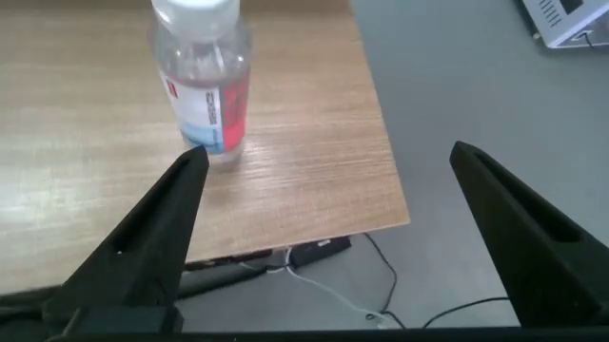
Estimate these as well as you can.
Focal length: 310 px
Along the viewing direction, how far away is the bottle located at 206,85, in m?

approx. 0.173 m

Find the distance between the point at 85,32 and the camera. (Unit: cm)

approx. 32.0 cm

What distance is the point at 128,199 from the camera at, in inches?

approx. 11.3 in

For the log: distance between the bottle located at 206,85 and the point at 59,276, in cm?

approx. 22.1 cm

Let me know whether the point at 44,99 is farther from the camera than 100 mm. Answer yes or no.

yes

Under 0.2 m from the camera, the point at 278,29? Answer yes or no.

no

